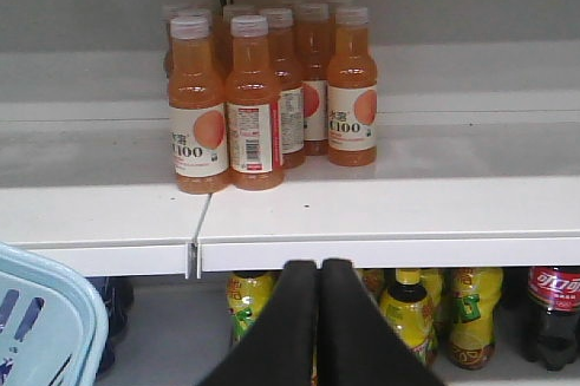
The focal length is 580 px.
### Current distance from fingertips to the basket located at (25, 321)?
13.5 inches

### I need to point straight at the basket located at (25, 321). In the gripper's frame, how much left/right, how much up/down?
left by 7.5 inches, down by 6.8 inches

